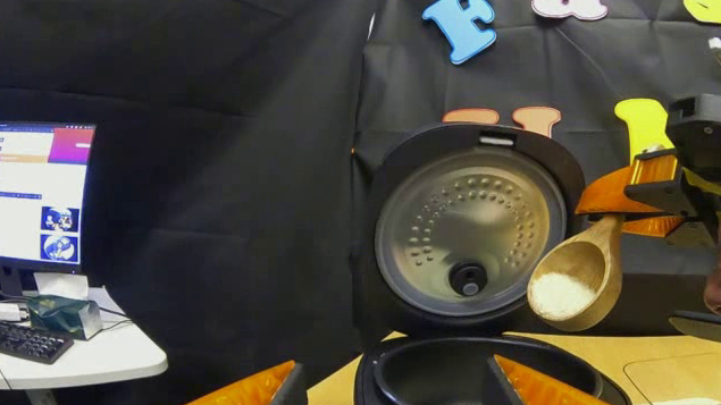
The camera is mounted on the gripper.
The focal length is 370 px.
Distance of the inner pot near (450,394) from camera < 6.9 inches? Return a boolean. False
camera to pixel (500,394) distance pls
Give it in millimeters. 107 millimeters
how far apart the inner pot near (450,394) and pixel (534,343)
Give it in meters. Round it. 0.11 meters
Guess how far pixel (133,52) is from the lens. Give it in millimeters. 670 millimeters
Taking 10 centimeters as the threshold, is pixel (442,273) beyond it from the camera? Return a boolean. True
